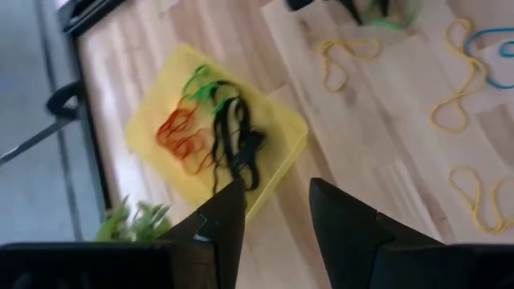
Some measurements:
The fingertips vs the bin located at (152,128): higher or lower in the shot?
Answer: lower
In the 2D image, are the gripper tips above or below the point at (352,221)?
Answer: above
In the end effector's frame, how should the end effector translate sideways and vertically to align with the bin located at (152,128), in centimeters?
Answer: 20.8 left / 7.6 down
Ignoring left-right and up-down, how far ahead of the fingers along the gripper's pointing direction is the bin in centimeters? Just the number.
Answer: 36.7
